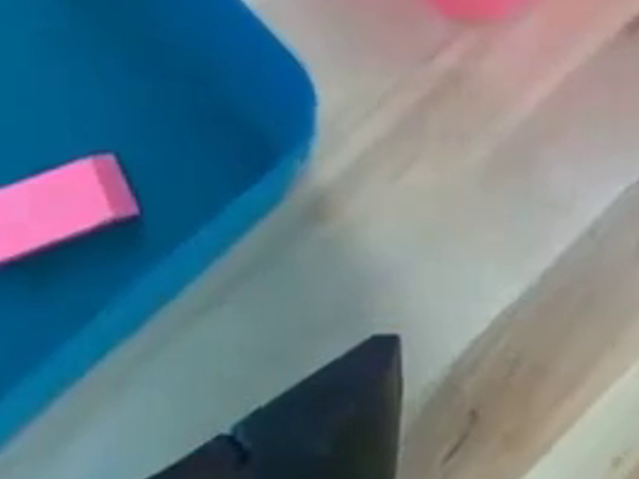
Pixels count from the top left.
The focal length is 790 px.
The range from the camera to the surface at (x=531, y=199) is 26 cm.
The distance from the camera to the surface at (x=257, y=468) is 7 cm.
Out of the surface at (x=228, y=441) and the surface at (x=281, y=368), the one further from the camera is the surface at (x=281, y=368).
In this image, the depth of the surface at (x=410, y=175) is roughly 27 cm.
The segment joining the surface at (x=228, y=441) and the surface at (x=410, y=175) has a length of 20 cm.
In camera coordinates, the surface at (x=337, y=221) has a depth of 27 cm.
